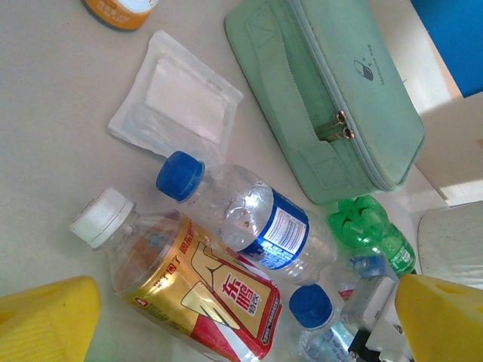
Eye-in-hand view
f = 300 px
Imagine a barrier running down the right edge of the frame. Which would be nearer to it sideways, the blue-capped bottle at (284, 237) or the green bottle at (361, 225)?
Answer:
the green bottle
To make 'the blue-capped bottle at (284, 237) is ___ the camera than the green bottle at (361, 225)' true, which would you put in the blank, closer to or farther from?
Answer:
closer to
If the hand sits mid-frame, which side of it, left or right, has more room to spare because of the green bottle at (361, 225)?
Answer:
left
